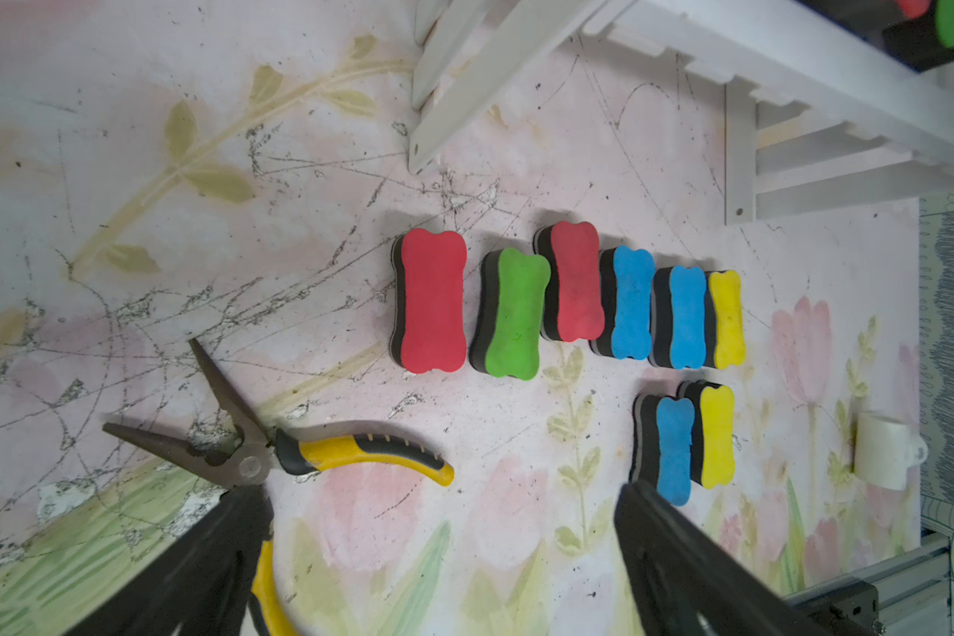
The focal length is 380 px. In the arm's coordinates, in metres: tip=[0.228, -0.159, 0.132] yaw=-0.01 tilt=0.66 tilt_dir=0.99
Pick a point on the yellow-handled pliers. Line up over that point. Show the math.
Yellow-handled pliers: at (234, 470)
Where the gripper would land: (358, 409)
Error right in the picture ~ -0.058 m
Error up in the picture ~ -0.018 m
Picture right, in the arm's axes = (cos(yaw), sin(yaw)) = (cos(-0.01), sin(-0.01)) = (1.000, -0.010)
Picture up, in the arm's axes = (-sin(yaw), cos(yaw)) = (0.010, 1.000)
Move = error right * picture right + error up * picture up = -0.058 * (1.000, -0.010) + (-0.018) * (0.010, 1.000) = (-0.058, -0.017) m
New position = tip + move = (0.228, -0.159) + (-0.058, -0.017) = (0.170, -0.176) m
Length of the move = sqrt((-0.058)**2 + (-0.017)**2) = 0.060 m
Already lined up (within 0.02 m)? 0.060 >= 0.02, so no
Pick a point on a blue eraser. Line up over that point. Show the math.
Blue eraser: at (676, 411)
Where the gripper would land: (358, 409)
Error right in the picture ~ 0.225 m
Error up in the picture ~ -0.018 m
Picture right, in the arm's axes = (cos(yaw), sin(yaw)) = (cos(-0.01), sin(-0.01)) = (1.000, -0.010)
Picture up, in the arm's axes = (-sin(yaw), cos(yaw)) = (0.010, 1.000)
Move = error right * picture right + error up * picture up = 0.225 * (1.000, -0.010) + (-0.018) * (0.010, 1.000) = (0.225, -0.020) m
New position = tip + move = (0.228, -0.159) + (0.225, -0.020) = (0.453, -0.179) m
Length of the move = sqrt(0.225**2 + (-0.020)**2) = 0.226 m
Already lined up (within 0.02 m)? 0.226 >= 0.02, so no
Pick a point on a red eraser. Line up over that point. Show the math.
Red eraser: at (427, 256)
Where the gripper would land: (358, 409)
Error right in the picture ~ 0.031 m
Error up in the picture ~ 0.077 m
Picture right, in the arm's axes = (cos(yaw), sin(yaw)) = (cos(-0.01), sin(-0.01)) = (1.000, -0.010)
Picture up, in the arm's axes = (-sin(yaw), cos(yaw)) = (0.010, 1.000)
Move = error right * picture right + error up * picture up = 0.031 * (1.000, -0.010) + 0.077 * (0.010, 1.000) = (0.032, 0.077) m
New position = tip + move = (0.228, -0.159) + (0.032, 0.077) = (0.260, -0.082) m
Length of the move = sqrt(0.032**2 + 0.077**2) = 0.083 m
Already lined up (within 0.02 m)? 0.083 >= 0.02, so no
